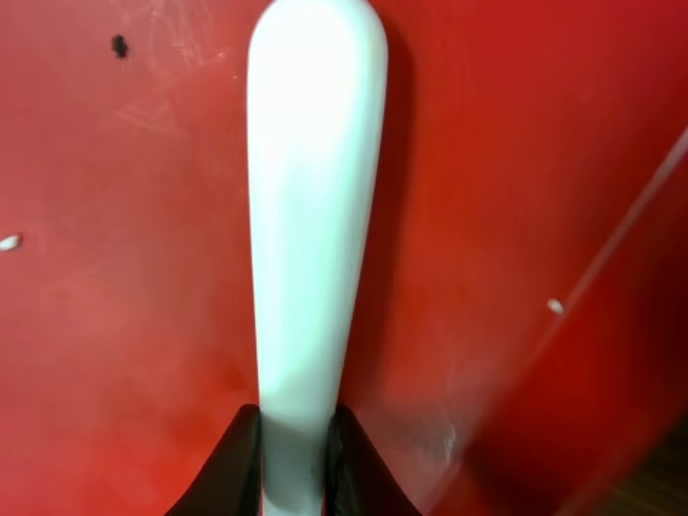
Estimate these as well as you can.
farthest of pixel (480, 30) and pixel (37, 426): Pixel (37, 426)
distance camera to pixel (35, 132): 85 mm
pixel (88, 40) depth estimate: 79 mm
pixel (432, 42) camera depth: 74 mm
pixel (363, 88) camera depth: 69 mm
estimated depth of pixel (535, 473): 87 mm
